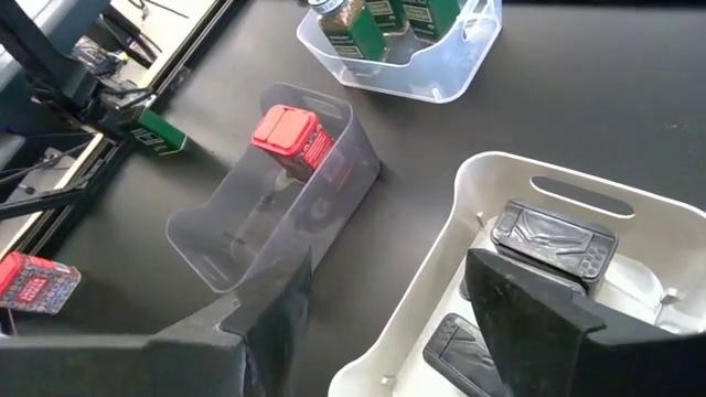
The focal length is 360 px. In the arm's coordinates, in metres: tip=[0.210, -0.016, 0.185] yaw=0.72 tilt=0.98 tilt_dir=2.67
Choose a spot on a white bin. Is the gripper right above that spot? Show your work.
White bin: at (660, 232)
Spot straight below the gripper: (502, 348)
Gap right in the picture ≈ 0.104 m
Gap up in the picture ≈ 0.049 m
Picture right, in the arm's axes = (cos(yaw), sin(yaw)) = (cos(0.72), sin(0.72)) = (0.752, 0.659)
Picture up, in the arm's axes = (-sin(yaw), cos(yaw)) = (-0.659, 0.752)
Move = gap right × picture right + gap up × picture up = 0.104 × (0.752, 0.659) + 0.049 × (-0.659, 0.752) = (0.046, 0.105) m
Goal = tip + move = (0.210, -0.016) + (0.046, 0.105) = (0.256, 0.089) m
Length of the move = √(0.046² + 0.105²) = 0.115 m
Lined up (within 0.02 m)? 0.115 ≥ 0.02, so no
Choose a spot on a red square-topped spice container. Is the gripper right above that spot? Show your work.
Red square-topped spice container: at (290, 136)
Spot straight below the gripper: (502, 348)
Gap right in the picture ≈ -0.137 m
Gap up in the picture ≈ 0.180 m
Picture right, in the arm's axes = (cos(yaw), sin(yaw)) = (cos(0.72), sin(0.72)) = (0.752, 0.659)
Picture up, in the arm's axes = (-sin(yaw), cos(yaw)) = (-0.659, 0.752)
Move = gap right × picture right + gap up × picture up = -0.137 × (0.752, 0.659) + 0.180 × (-0.659, 0.752) = (-0.222, 0.045) m
Goal = tip + move = (0.210, -0.016) + (-0.222, 0.045) = (-0.012, 0.029) m
Length of the move = √((-0.222)² + 0.045²) = 0.227 m
Lined up (within 0.02 m)? 0.227 ≥ 0.02, so no
